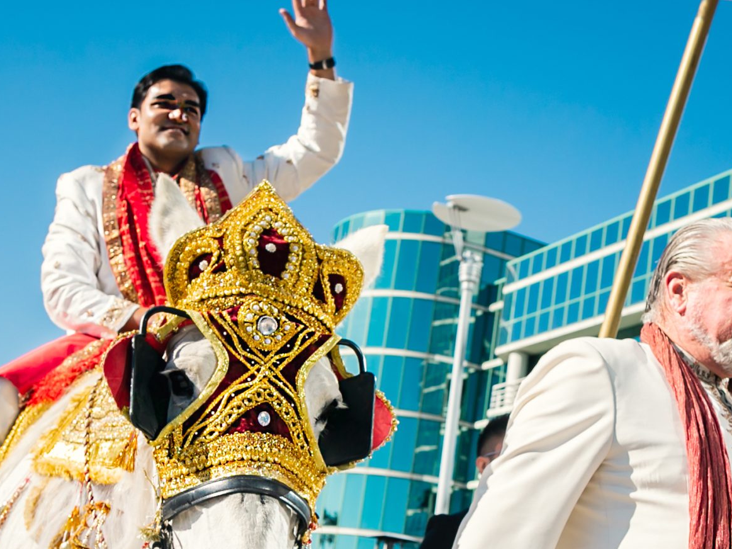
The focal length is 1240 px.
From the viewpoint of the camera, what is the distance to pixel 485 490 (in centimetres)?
247

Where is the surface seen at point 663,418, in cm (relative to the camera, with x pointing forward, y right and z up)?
(254, 62, -30)

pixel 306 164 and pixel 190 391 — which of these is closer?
pixel 190 391

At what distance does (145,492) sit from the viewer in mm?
3208

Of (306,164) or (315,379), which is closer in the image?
(315,379)

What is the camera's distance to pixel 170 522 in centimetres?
269

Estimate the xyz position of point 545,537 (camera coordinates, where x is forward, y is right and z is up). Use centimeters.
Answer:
(236, 35, -51)

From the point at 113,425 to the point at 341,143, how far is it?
4.85ft

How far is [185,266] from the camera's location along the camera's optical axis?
10.6 feet

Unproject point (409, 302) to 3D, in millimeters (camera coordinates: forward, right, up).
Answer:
(53531, 1886, -1218)

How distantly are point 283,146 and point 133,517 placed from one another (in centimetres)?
174

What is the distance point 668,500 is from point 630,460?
0.38 feet

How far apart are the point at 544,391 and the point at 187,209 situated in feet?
4.50

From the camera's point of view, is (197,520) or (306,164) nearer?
(197,520)

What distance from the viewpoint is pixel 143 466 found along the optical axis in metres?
3.24

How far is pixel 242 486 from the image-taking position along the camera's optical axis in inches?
103

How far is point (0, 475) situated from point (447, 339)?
1945 inches

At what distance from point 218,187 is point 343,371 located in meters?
1.32

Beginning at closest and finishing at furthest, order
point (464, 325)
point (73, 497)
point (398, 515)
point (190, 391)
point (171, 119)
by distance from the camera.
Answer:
point (190, 391), point (73, 497), point (171, 119), point (464, 325), point (398, 515)

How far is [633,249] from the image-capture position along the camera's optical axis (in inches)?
124

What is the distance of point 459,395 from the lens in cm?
1959

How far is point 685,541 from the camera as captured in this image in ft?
7.83

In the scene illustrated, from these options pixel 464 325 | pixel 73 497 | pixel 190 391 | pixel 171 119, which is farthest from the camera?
pixel 464 325
